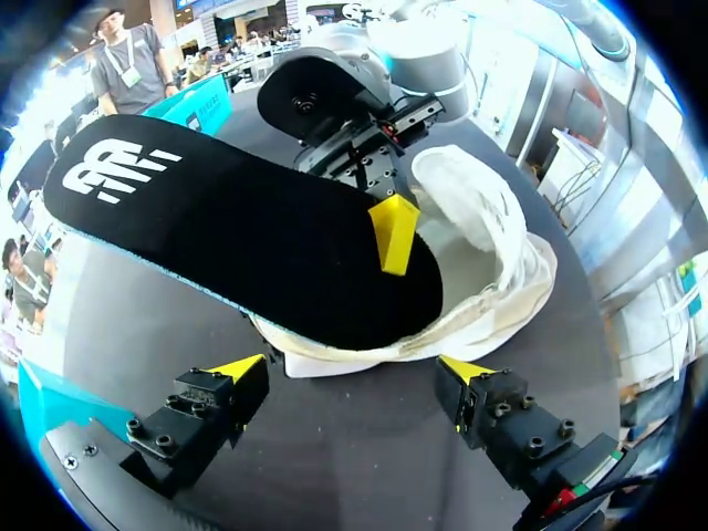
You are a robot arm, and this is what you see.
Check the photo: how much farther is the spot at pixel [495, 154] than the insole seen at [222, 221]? 29.7 cm.
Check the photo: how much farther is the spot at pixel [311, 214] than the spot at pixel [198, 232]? 3.3 cm.
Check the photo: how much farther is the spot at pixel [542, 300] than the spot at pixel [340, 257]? 5.8 cm.
